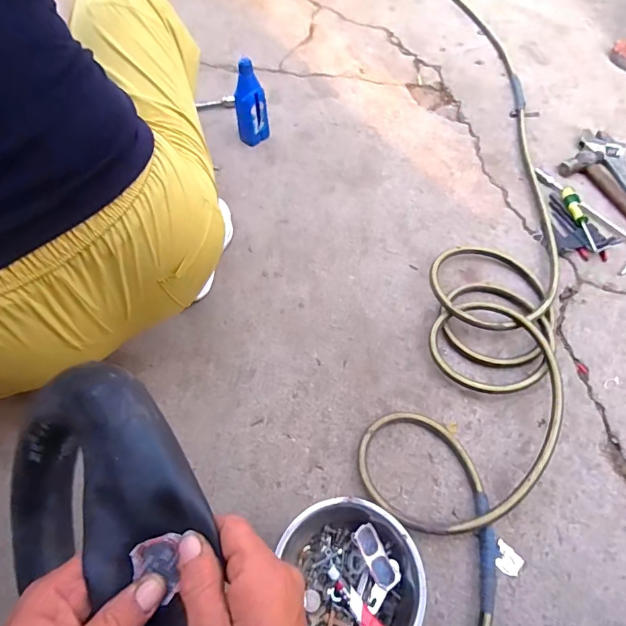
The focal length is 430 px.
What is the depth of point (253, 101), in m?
0.972
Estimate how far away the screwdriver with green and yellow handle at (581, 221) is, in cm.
90.3
